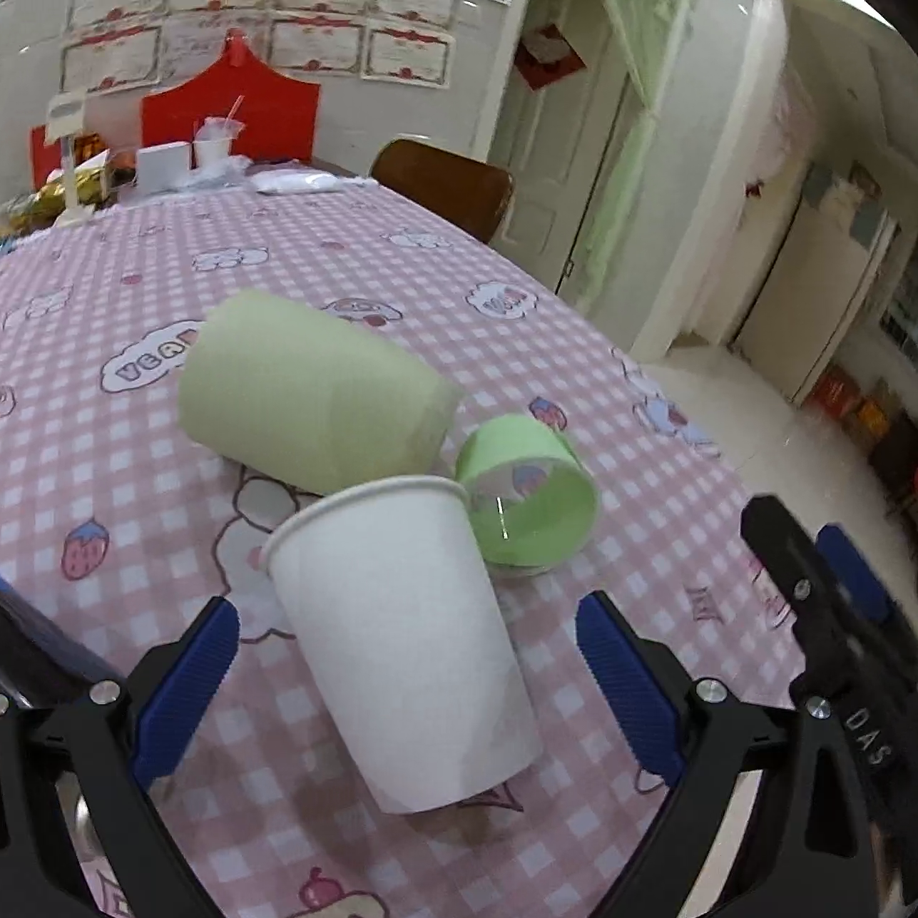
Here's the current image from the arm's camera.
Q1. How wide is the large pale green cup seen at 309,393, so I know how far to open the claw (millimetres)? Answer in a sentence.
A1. In reality, the large pale green cup seen at 309,393 is 72 mm wide.

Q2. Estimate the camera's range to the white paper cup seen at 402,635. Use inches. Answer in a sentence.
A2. The camera sees the white paper cup seen at 402,635 at a depth of 4.2 in.

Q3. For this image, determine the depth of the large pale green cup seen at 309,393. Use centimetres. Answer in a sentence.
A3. The z-distance from the camera to the large pale green cup seen at 309,393 is 15.6 cm.

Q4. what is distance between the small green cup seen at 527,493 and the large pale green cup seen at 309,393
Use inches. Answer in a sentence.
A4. A string stretched from the small green cup seen at 527,493 to the large pale green cup seen at 309,393 would measure 5.0 in.

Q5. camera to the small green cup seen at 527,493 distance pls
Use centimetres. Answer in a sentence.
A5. The range from the camera to the small green cup seen at 527,493 is 22.6 cm.

